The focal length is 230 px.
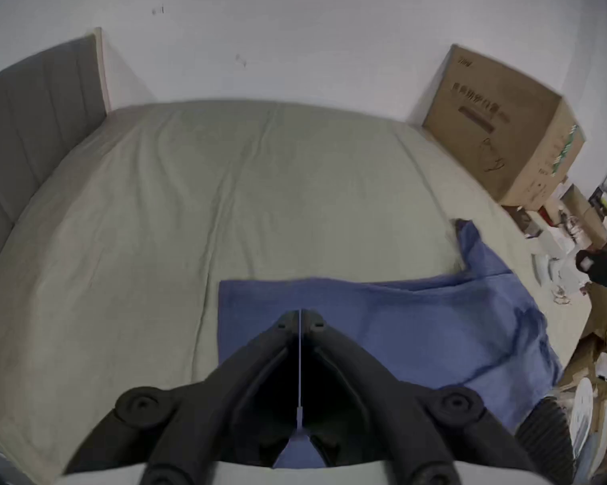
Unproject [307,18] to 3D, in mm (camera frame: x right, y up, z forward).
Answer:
(20, 800, 545)

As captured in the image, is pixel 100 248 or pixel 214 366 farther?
pixel 100 248

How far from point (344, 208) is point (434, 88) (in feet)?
3.163

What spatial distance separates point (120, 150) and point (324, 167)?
0.564m

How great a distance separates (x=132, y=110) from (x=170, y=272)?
0.805 metres

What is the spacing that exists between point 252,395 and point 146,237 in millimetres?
358

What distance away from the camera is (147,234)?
1.062ft

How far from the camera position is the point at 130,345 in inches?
8.63

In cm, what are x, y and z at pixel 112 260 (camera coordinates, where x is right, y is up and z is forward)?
(-30.2, -3.7, 27.9)

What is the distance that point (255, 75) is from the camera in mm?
697

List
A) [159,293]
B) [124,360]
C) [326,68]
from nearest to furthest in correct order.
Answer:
[124,360], [159,293], [326,68]

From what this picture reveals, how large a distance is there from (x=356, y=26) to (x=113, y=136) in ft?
3.128

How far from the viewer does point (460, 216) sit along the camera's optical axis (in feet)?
1.694

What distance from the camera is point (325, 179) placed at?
49.8cm

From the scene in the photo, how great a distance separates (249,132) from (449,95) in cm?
94.1

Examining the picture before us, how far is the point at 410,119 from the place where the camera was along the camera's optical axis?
959 mm

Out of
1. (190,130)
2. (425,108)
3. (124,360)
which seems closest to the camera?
(124,360)

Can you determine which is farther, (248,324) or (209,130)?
(209,130)

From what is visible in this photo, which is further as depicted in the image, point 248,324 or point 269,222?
point 269,222

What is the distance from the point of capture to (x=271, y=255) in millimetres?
348

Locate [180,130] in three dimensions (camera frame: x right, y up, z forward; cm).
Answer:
(-36.3, 32.2, 54.8)

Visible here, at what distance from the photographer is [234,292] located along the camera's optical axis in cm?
29.8

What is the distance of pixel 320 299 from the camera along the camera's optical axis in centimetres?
31.6
